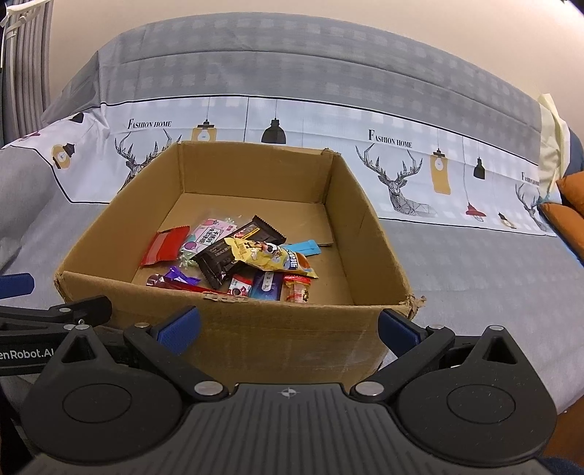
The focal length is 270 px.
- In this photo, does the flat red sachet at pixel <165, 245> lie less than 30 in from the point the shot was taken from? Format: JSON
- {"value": true}
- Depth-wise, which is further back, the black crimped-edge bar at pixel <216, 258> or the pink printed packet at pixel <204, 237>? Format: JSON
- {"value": "pink printed packet"}
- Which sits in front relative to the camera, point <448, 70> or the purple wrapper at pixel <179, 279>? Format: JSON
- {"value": "purple wrapper at pixel <179, 279>"}
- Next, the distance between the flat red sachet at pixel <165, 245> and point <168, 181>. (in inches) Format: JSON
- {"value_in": 5.1}
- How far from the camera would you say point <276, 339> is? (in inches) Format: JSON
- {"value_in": 6.7}
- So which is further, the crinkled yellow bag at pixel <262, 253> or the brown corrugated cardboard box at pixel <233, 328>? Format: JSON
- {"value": "crinkled yellow bag"}
